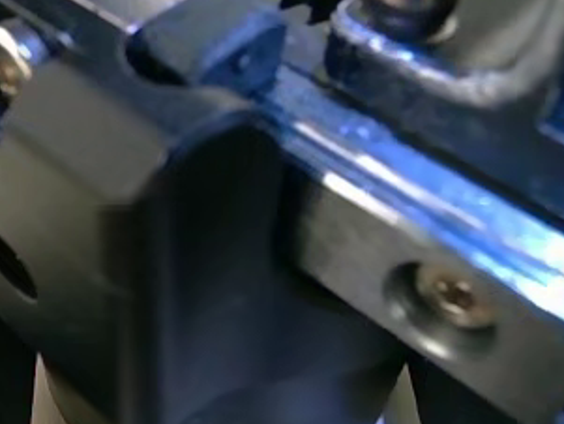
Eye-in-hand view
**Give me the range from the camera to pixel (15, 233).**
50 mm

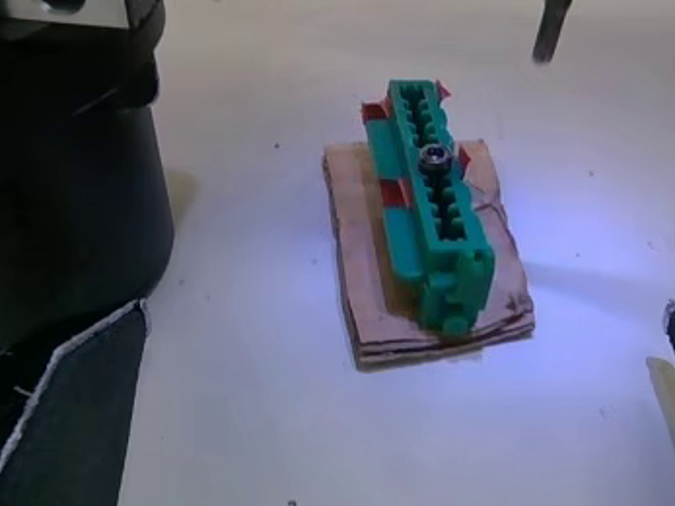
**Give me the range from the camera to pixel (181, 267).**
126 mm

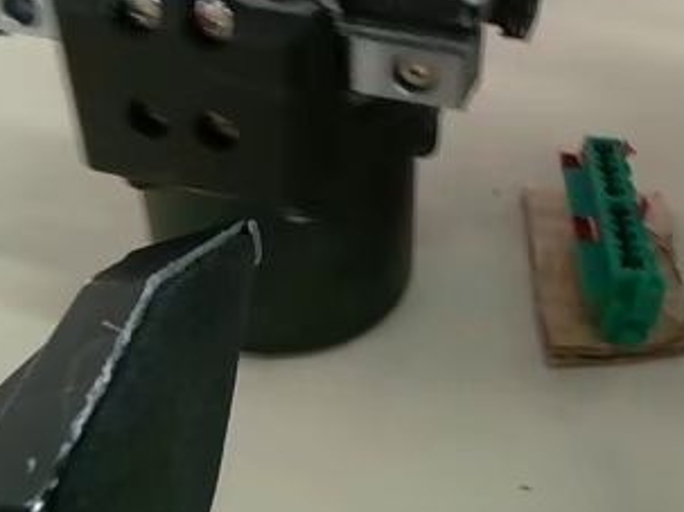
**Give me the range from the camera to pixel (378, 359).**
163 mm

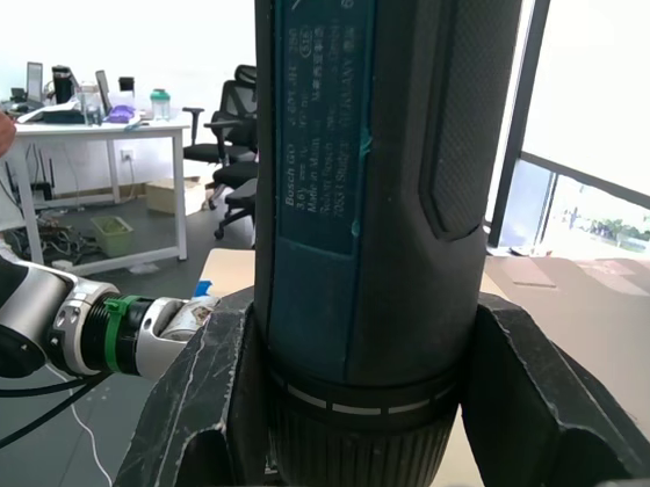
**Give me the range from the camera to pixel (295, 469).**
85 mm

